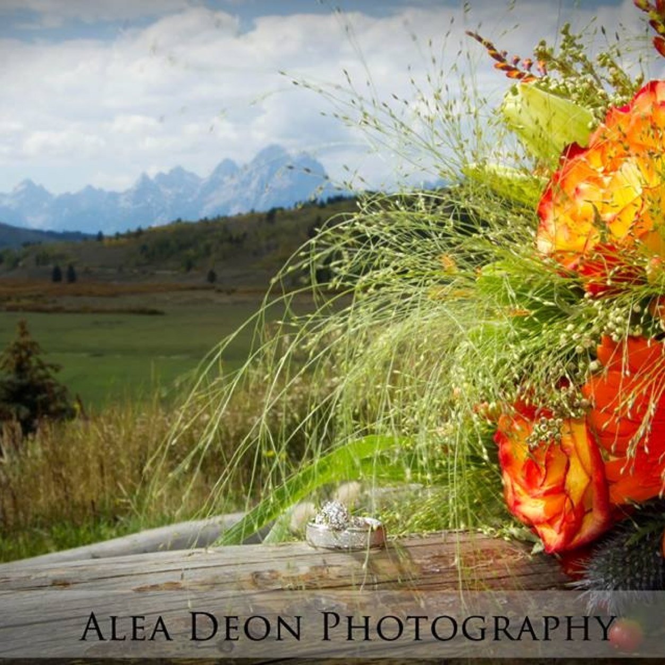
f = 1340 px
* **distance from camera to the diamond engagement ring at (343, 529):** 419 mm
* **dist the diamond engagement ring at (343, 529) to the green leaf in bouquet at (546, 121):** 146 mm
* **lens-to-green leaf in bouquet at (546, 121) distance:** 433 mm
